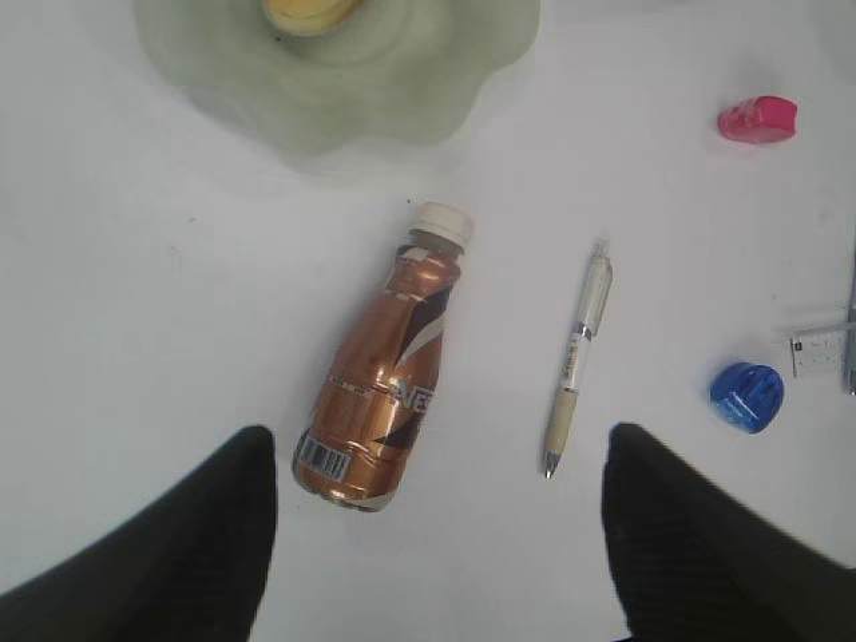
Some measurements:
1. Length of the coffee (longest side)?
164 mm
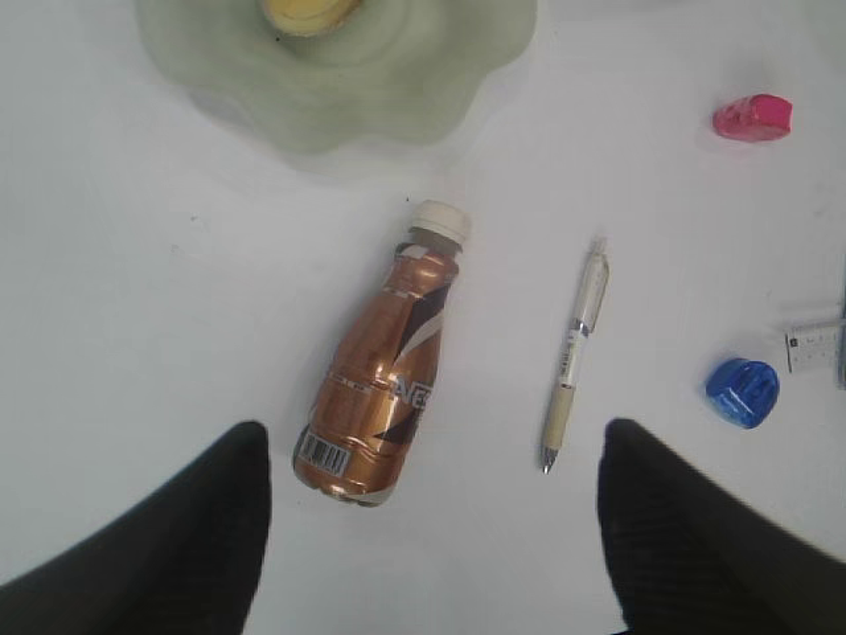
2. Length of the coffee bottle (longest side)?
163 mm
